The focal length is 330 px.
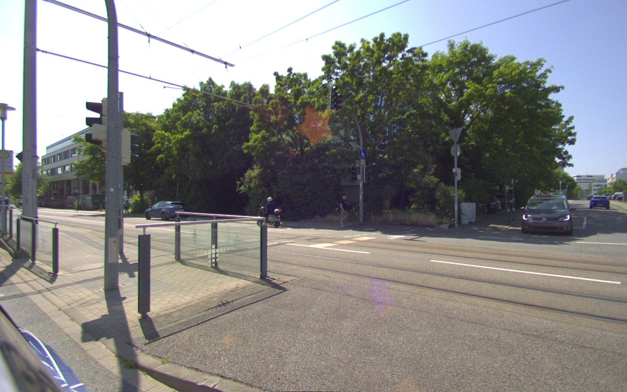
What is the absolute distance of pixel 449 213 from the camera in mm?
17284

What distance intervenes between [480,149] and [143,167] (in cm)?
3475

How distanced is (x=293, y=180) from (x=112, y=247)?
43.1 feet

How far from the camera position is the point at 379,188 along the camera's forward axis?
1896 cm

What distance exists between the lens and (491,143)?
20.7 m

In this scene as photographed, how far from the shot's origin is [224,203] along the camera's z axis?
31334 mm

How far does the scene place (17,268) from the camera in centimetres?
700

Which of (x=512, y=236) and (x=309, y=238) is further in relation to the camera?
(x=512, y=236)

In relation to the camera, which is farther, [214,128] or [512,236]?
[214,128]

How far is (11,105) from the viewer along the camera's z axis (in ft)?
37.8

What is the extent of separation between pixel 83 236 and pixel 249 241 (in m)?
5.69

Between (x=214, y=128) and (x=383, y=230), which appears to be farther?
(x=214, y=128)

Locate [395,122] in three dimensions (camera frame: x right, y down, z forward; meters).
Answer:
(5.45, -4.46, 20.52)

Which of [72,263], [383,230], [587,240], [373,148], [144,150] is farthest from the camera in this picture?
[144,150]

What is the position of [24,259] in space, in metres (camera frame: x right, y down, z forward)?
(-6.81, 1.51, 7.80)

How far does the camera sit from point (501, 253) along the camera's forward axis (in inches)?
301

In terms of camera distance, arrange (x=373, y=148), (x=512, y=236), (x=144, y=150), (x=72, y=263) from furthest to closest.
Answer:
(x=144, y=150), (x=373, y=148), (x=512, y=236), (x=72, y=263)

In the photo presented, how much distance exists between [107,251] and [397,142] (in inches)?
530

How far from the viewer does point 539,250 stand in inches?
317

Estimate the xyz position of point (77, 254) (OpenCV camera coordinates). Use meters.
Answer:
(-5.90, 1.47, 8.31)

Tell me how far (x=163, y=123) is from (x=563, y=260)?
34.9 metres

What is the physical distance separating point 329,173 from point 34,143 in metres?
16.2

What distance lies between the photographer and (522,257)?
282 inches
